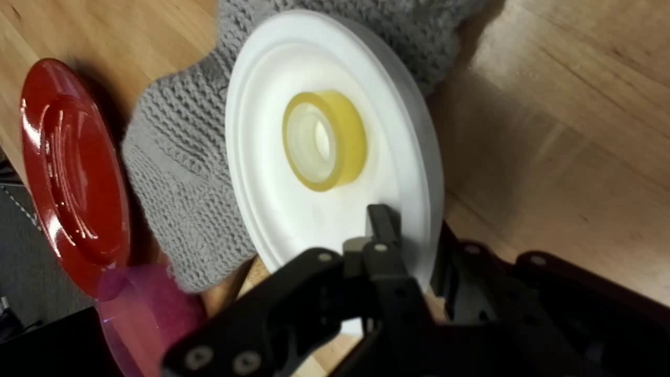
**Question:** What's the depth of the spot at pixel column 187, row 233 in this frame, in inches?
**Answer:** approximately 11.6 inches

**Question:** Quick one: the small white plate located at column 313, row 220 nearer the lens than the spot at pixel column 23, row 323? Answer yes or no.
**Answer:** yes

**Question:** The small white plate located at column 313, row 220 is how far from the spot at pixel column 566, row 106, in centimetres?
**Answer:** approximately 12.4 centimetres

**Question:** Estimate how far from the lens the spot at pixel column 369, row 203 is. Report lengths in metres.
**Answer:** approximately 0.169 metres

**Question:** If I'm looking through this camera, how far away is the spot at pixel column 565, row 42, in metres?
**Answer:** approximately 0.145 metres

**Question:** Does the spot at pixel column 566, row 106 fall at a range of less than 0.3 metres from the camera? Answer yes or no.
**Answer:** yes

